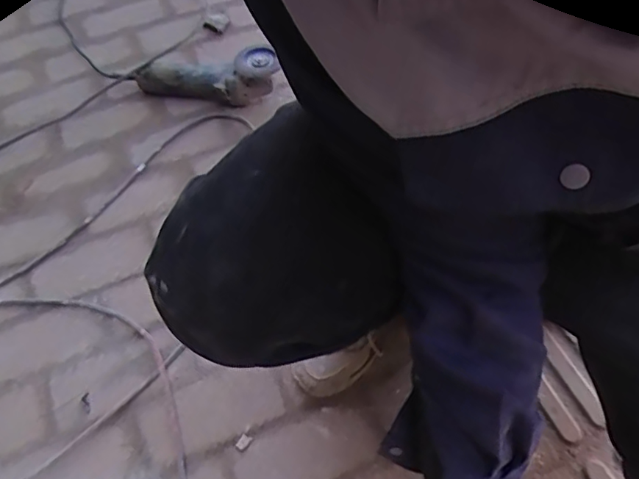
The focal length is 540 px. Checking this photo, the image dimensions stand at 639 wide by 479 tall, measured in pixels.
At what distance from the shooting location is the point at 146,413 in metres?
0.733

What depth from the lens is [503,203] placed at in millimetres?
292

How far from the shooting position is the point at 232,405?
2.445ft

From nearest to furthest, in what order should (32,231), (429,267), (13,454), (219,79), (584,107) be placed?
1. (584,107)
2. (429,267)
3. (13,454)
4. (32,231)
5. (219,79)

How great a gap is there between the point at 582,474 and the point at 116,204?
79.3 centimetres

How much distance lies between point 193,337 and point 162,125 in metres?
0.732

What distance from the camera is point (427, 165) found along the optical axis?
0.289 metres

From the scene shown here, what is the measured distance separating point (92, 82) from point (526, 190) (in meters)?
0.996

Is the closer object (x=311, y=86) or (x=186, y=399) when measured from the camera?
(x=311, y=86)

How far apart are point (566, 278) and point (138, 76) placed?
851mm

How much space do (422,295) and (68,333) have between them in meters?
0.612

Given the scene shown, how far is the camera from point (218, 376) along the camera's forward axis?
2.531ft

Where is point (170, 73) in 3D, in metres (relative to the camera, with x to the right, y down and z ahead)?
(-0.283, -0.318, 1.035)

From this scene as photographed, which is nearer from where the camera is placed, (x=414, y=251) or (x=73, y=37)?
(x=414, y=251)

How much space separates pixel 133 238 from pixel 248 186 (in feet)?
1.965

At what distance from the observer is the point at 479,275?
39.7 centimetres

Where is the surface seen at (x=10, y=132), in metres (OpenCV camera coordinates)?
(-0.542, -0.188, 0.951)

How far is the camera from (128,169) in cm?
93.8

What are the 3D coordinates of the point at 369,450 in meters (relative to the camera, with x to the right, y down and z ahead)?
(0.066, 0.279, 0.714)

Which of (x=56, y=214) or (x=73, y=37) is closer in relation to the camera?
(x=56, y=214)

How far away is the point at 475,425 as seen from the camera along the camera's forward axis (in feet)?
1.312

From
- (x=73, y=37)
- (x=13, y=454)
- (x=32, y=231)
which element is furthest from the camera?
(x=73, y=37)

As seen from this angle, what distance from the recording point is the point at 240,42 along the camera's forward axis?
3.823 feet
